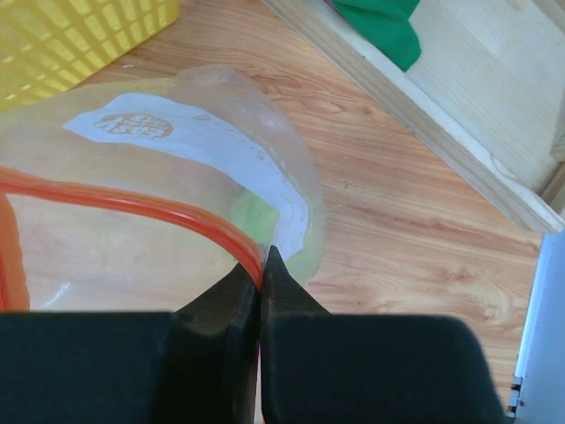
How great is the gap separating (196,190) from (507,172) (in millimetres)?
325

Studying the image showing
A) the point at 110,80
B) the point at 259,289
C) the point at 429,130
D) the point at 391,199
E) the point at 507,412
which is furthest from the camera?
the point at 507,412

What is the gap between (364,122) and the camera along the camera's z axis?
0.40m

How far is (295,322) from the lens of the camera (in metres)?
0.03

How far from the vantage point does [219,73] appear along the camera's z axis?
1.198 feet

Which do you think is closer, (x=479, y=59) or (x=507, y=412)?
(x=479, y=59)

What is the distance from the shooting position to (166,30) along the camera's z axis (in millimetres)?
355

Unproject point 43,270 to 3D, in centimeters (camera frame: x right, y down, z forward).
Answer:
(-23.8, 5.8, 34.7)

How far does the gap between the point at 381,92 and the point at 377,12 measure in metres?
0.09

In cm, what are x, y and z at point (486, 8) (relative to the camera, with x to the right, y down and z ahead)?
(24.0, -23.9, 41.0)

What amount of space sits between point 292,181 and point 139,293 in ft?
0.65

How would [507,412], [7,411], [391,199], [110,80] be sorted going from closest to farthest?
1. [7,411]
2. [110,80]
3. [391,199]
4. [507,412]

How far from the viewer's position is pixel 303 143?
385mm

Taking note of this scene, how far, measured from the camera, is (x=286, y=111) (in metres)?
0.38

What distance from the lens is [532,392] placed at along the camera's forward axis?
1.483ft

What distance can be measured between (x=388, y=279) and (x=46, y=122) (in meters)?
0.39

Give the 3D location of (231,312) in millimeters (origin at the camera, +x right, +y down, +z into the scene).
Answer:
(-12, 23, 80)

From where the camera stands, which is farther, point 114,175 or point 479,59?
point 479,59

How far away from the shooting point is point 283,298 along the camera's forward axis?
8.9 centimetres

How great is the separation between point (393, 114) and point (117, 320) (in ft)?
1.34

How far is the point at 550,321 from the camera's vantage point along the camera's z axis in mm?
447

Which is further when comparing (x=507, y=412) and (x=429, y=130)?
(x=507, y=412)

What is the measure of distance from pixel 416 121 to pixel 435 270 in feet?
0.58
